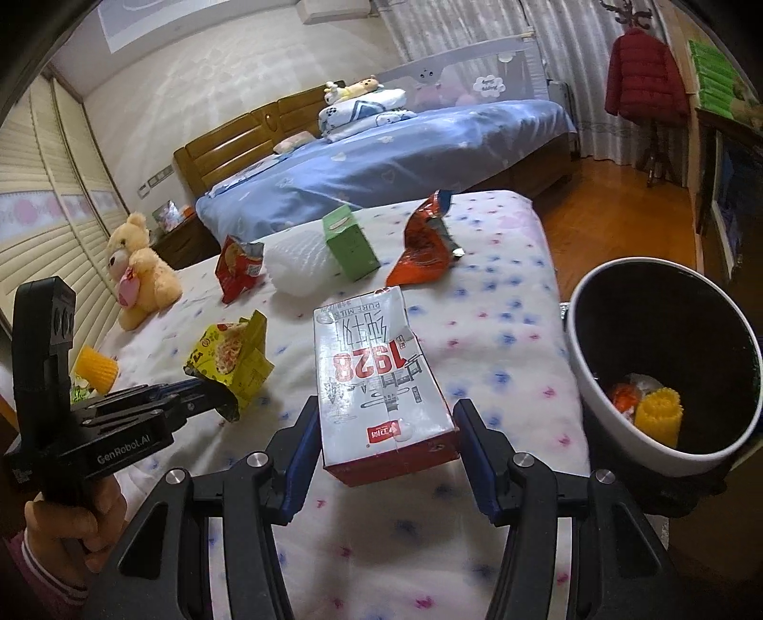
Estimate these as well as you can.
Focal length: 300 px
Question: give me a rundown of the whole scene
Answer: It's a bedroom with a blue-covered bed at the back and a surface with a spotted cloth in front, scattered with crumpled wrappers, a small green box and a teddy bear. One gripper has a white and red carton between its jaws, and a second hand-held one on the left is at a yellow wrapper. An open bin with a few items in it stands on the right, and a red jacket hangs on a stand behind.

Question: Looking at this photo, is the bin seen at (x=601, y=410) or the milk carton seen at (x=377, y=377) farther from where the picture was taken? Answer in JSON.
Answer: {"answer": "bin"}

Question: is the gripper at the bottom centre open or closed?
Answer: Its jaws are partly open, with a carton between them.

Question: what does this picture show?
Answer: Two grippers handling packaging on a spotted cloth in a bedroom, with an open bin alongside.

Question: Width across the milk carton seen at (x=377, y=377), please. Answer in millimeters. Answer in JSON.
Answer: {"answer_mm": 44}

